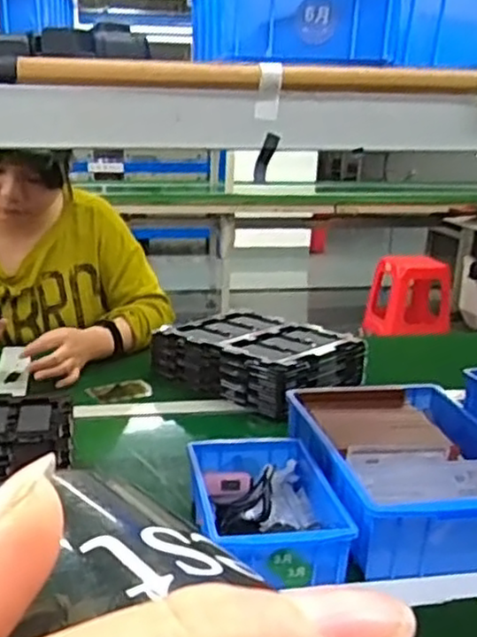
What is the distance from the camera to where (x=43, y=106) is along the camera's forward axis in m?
0.482

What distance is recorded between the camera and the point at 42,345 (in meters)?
1.151

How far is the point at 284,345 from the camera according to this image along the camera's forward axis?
115.4cm

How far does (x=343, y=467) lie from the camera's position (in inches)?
27.95

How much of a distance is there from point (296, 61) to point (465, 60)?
0.143m

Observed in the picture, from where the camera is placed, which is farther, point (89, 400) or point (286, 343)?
point (286, 343)

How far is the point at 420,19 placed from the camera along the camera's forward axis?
55.3 centimetres

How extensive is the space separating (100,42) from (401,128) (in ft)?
0.773

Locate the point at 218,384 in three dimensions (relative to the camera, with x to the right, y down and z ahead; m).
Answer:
(-0.034, 0.106, 1.102)

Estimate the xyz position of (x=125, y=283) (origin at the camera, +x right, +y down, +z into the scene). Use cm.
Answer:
(-22.6, -6.4, 138.9)

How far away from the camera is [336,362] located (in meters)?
1.159

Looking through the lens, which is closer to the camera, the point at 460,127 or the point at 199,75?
the point at 199,75

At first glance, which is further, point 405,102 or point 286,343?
point 286,343

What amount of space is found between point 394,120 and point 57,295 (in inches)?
35.58

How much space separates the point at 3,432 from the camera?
91.8 centimetres

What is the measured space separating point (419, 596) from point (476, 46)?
46.7cm

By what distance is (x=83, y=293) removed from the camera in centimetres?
135.6

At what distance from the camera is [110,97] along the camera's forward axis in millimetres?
486

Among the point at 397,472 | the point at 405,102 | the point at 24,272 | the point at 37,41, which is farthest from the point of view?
the point at 24,272

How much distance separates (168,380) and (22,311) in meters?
0.349

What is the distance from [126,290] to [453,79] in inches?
37.29

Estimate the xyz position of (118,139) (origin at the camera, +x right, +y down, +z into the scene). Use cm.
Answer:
(-8.5, -12.2, 49.9)

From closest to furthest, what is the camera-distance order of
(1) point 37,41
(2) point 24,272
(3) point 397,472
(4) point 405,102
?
1. (1) point 37,41
2. (4) point 405,102
3. (3) point 397,472
4. (2) point 24,272
